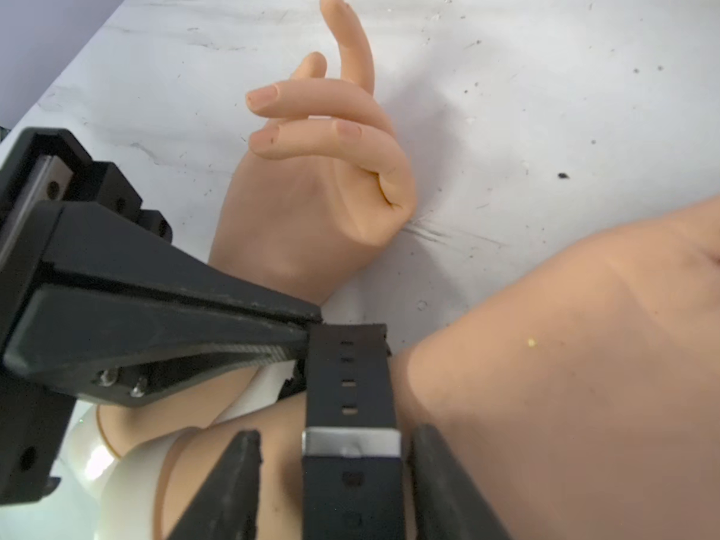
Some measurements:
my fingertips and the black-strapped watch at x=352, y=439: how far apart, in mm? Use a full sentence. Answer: The black-strapped watch at x=352, y=439 is located 11 millimeters from the end effector's fingertips.
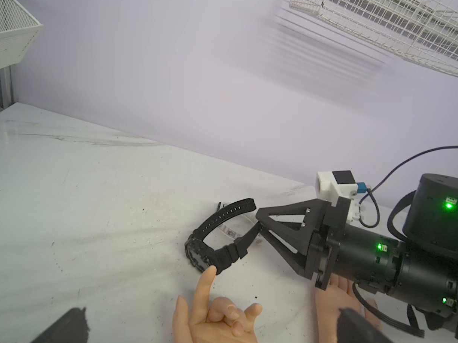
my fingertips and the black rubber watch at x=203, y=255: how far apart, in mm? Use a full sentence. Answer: The black rubber watch at x=203, y=255 is located 245 millimeters from the end effector's fingertips.
